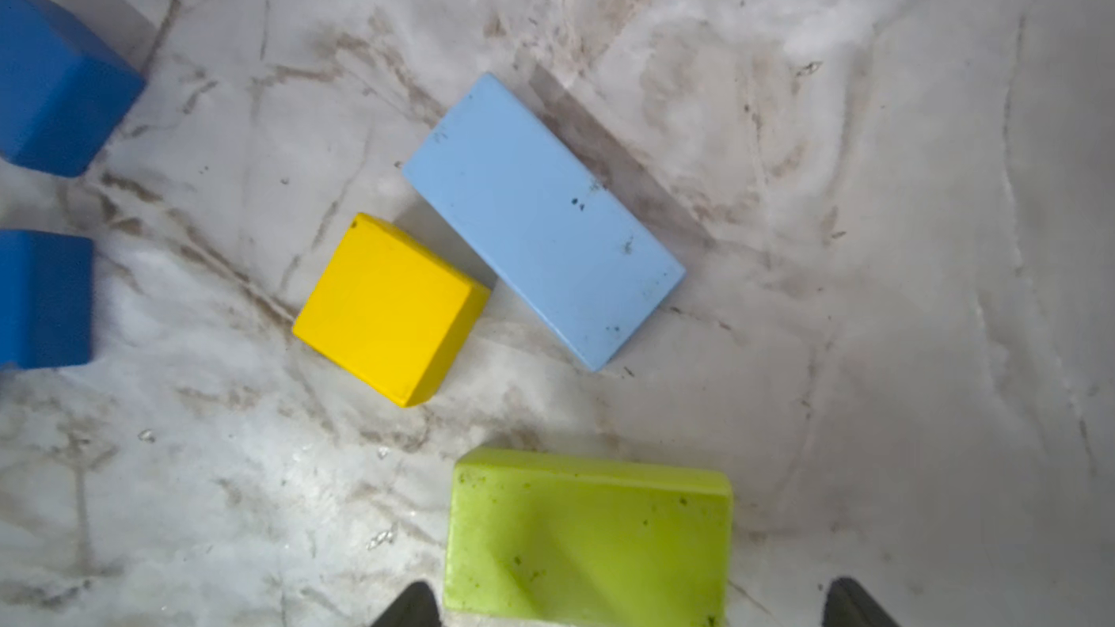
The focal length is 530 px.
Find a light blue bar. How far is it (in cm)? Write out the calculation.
Pixel: (542, 217)
Opposite edges: (441, 120), (642, 323)
Apparent span = √((642 - 441)² + (323 - 120)²) = 286 px
Actual span ≈ 6.1 cm
Depth = focal length × actual span / apparent span = 530 × 6.1 / 286 = 11.3 cm
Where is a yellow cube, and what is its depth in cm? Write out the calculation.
Pixel: (388, 308)
Opposite edges: (350, 372), (430, 251)
Apparent span = √((430 - 350)² + (372 - 251)²) = 145 px
Actual span ≈ 3.0 cm
Depth = focal length × actual span / apparent span = 530 × 3.0 / 145 = 11.0 cm
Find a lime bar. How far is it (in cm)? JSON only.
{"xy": [587, 541], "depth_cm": 11.4}
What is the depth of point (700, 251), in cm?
12.8
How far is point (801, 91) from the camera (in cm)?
12.8
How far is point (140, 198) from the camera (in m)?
0.14
